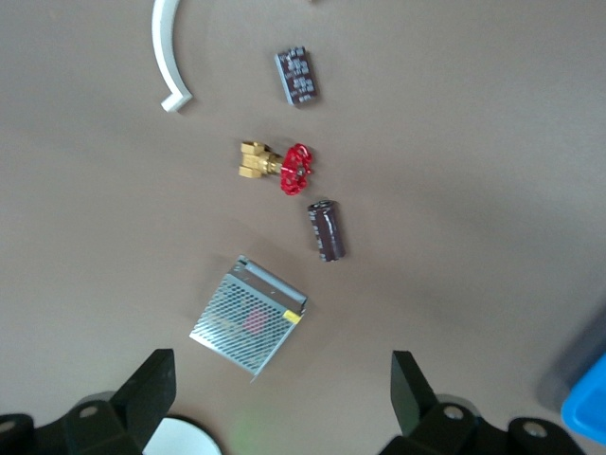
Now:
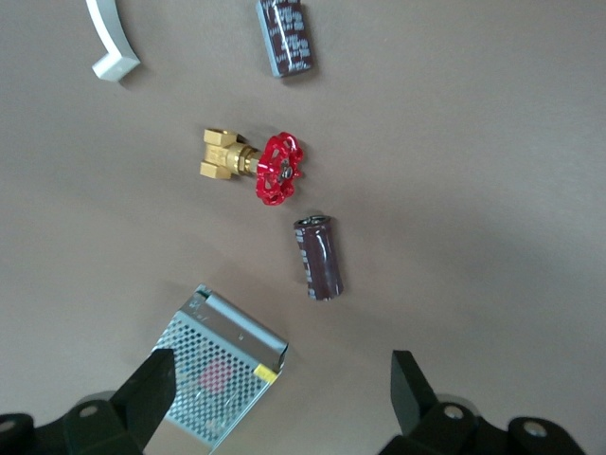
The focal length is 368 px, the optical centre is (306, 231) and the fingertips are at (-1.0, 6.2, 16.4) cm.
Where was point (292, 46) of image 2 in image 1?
[301, 85]
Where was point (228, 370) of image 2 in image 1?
[265, 315]
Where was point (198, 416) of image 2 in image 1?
[243, 351]
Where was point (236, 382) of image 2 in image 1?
[270, 324]
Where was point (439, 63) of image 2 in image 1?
[409, 86]
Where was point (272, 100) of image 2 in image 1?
[288, 119]
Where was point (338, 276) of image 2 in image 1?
[341, 244]
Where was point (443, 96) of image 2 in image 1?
[413, 109]
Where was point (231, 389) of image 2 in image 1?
[267, 329]
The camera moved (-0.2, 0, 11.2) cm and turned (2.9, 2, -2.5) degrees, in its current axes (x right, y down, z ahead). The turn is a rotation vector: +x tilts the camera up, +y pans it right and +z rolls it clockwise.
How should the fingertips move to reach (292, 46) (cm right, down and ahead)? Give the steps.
Match in image 1: (301, 85)
Lens distortion: small
Corrected for the turn = (301, 85) rotated by (-2.9, -2, 2.5) degrees = (294, 106)
Disparity in y = 106 − 46 = 60 px
Pixels from centre = 106 − 231 = -125 px
Depth = (focal length × move down − pixels from centre × move ahead) / disparity = (368 × 0 − (-125) × 11.2) / 60 = (0 − (-1400)) / 60 = 1400 / 60 = 23.3 cm
Right of the camera = (x − centre x) × depth / focal length = (292 − 306) × 23.3 / 368 = -0.9 cm
Down from the camera = (y − centre y) × depth / focal length = (46 − 231) × 23.3 / 368 = -11.7 cm
Offset = (right, down, depth) − fingertips = (-0.9, -11.7, 23.3) − (-1.0, 6.2, 16.4) = (0.1, -17.9, 6.9) cm
Is that point where the fingertips would close? no
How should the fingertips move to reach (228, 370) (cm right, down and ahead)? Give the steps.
Match in image 1: (265, 315)
Lens distortion: small
Corrected for the turn = (265, 315) rotated by (-2.9, -2, 2.5) degrees = (247, 333)
Disparity in y = 333 − 370 = -37 px
Pixels from centre = 333 − 231 = 102 px
Depth = (focal length × move down − pixels from centre × move ahead) / disparity = (368 × 0 − 102 × 11.2) / (-37) = (0 − 1142.4) / (-37) = -1142.4 / (-37) = 30.9 cm
Right of the camera = (x − centre x) × depth / focal length = (228 − 306) × 30.9 / 368 = -6.5 cm
Down from the camera = (y − centre y) × depth / focal length = (370 − 231) × 30.9 / 368 = 11.7 cm
Offset = (right, down, depth) − fingertips = (-6.5, 11.7, 30.9) − (-1.0, 6.2, 16.4) = (-5.5, 5.5, 14.5) cm
Is that point where the fingertips would close? no
